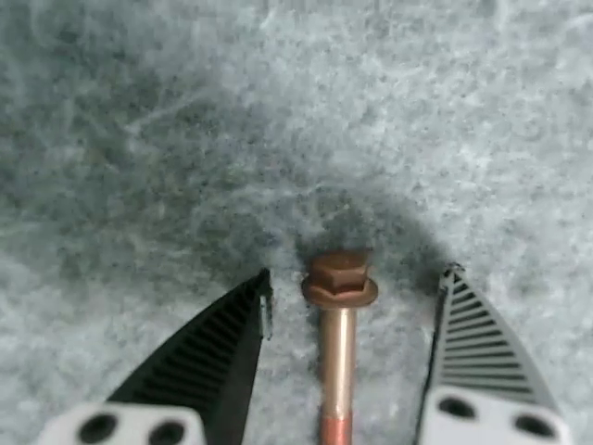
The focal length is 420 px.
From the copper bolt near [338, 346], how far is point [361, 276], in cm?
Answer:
2.1 cm
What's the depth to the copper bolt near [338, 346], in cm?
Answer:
11.3 cm
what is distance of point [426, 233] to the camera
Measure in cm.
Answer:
11.8 cm
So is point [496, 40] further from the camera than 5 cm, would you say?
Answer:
yes
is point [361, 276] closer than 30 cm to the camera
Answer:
yes
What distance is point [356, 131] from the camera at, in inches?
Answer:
4.3 in
